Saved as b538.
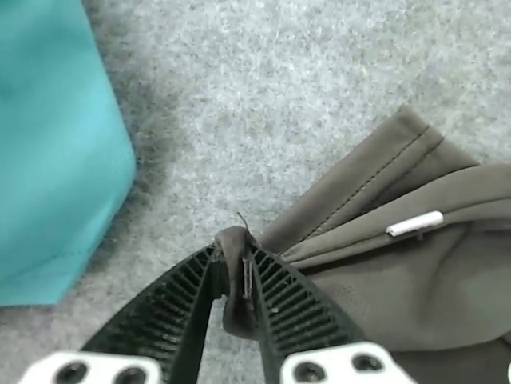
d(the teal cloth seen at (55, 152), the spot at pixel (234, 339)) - 8.6cm
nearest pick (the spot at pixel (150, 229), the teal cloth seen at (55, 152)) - the teal cloth seen at (55, 152)
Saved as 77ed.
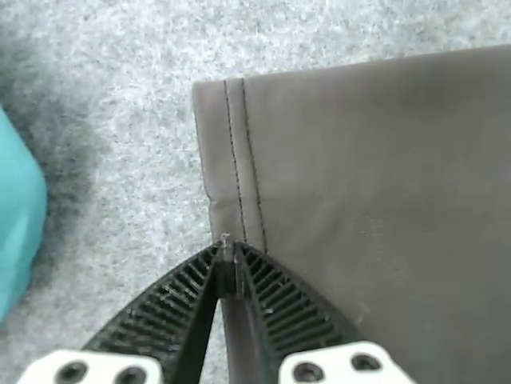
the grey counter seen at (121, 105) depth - 14.2cm
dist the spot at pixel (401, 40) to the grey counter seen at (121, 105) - 11.3cm
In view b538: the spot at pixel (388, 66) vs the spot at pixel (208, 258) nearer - the spot at pixel (208, 258)
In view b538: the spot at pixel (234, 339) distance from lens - 13.1cm
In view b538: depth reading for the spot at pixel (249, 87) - 14.1cm
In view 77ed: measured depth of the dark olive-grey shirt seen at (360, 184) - 12.9cm
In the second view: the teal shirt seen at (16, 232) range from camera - 11.5cm
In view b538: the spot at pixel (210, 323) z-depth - 13.0cm
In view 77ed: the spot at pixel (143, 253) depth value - 13.5cm
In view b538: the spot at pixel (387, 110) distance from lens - 14.2cm
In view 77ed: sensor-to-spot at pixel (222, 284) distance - 11.5cm
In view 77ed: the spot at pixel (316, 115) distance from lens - 13.2cm
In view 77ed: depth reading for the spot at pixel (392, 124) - 13.0cm
